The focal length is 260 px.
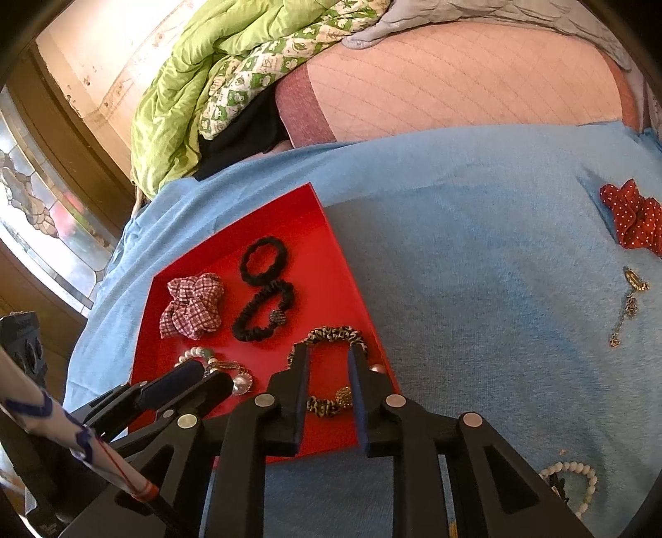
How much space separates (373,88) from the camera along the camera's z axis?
12.28 inches

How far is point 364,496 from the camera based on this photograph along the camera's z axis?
0.11 meters

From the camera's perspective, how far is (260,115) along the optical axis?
0.43m

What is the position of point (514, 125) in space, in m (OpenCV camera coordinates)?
(0.287, -0.244, 0.249)

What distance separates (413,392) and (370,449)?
0.08 meters

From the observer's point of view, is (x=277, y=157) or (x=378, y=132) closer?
(x=378, y=132)

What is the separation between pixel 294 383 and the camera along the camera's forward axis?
0.296 feet

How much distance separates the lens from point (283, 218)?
0.27 metres

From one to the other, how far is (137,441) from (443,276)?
21.1 centimetres

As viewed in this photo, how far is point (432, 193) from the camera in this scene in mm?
221

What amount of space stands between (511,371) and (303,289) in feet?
0.55

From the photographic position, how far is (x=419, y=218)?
20.9cm

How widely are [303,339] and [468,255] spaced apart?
0.447ft

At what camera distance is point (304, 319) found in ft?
0.64

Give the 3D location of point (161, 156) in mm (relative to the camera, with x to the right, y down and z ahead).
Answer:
(-379, -296, 437)

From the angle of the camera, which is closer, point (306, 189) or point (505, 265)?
point (505, 265)

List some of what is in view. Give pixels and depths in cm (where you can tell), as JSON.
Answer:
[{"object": "stained-glass window", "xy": [37, 232]}, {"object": "red tray", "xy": [324, 283], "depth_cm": 20.7}]

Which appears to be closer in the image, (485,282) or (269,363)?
(485,282)
